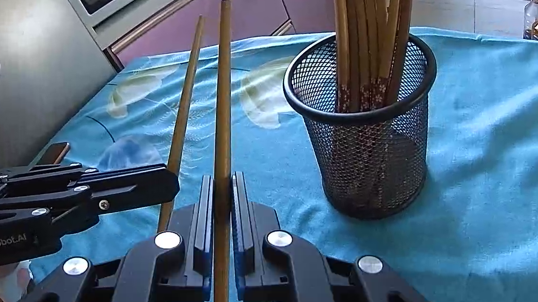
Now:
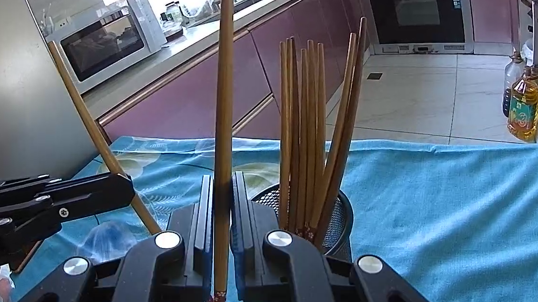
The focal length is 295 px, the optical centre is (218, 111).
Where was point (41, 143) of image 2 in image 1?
[50, 72]
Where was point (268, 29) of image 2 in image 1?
out of view
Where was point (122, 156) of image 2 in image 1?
[138, 74]
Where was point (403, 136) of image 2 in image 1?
hidden
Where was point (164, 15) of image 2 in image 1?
out of view
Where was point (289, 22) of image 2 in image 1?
out of view
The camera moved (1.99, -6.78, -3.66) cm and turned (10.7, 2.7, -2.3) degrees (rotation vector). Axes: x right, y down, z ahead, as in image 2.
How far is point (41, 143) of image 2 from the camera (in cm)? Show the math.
In image 1: (50, 72)
Lens distortion: too large to triangulate
Estimated depth ≈ 56.6 cm
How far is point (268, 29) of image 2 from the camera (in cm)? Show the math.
In image 1: out of view, so can't triangulate
Estimated depth ≈ 121.0 cm
